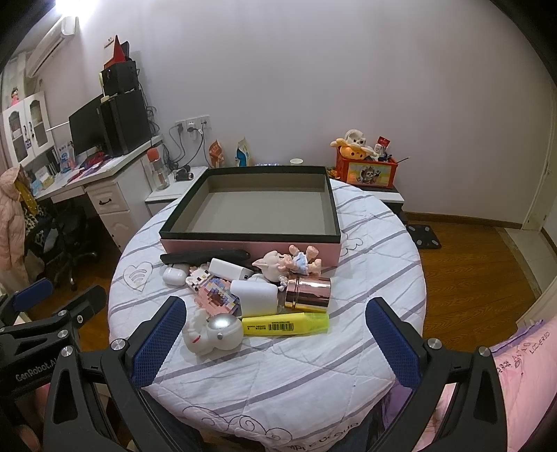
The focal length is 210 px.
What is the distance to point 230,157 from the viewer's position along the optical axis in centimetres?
130.4

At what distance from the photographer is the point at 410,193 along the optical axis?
4.416ft

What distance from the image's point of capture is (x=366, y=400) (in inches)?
6.61

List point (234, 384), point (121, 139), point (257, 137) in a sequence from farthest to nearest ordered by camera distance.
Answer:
1. point (257, 137)
2. point (121, 139)
3. point (234, 384)

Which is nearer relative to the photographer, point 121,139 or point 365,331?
point 365,331

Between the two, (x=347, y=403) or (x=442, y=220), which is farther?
(x=442, y=220)

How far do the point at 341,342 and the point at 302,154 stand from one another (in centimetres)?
122.8

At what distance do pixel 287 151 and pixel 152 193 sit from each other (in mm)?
875

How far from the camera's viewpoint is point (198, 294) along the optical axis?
263mm

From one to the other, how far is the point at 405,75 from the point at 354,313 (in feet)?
4.50

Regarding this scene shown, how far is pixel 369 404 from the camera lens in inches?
6.55

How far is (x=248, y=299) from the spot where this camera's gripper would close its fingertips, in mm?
122

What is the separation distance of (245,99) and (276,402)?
1324 millimetres

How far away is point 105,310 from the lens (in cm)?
101.4

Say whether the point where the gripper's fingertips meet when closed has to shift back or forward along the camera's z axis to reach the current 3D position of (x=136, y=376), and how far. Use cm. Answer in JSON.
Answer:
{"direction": "back", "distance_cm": 7.4}

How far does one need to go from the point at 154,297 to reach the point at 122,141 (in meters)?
1.11

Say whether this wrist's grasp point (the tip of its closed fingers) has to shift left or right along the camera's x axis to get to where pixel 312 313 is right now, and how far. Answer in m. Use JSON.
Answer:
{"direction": "right", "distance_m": 0.045}

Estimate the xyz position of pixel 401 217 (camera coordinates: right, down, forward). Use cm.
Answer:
(72.9, -12.2, 107.7)

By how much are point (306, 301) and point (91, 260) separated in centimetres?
196.6

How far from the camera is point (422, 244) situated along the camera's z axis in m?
1.26

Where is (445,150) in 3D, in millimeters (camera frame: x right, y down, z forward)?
(1209, -626, 1061)

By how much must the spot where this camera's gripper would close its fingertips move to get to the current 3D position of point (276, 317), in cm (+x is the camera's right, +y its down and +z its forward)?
(0.2, 5.7, 11.1)

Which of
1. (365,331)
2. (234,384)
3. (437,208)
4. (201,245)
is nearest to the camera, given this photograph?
(234,384)

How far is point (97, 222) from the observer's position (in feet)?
5.68

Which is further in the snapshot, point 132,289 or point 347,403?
point 132,289

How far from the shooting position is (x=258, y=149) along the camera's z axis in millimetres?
1264

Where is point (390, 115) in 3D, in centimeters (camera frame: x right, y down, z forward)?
(70.9, -75.2, 100.6)
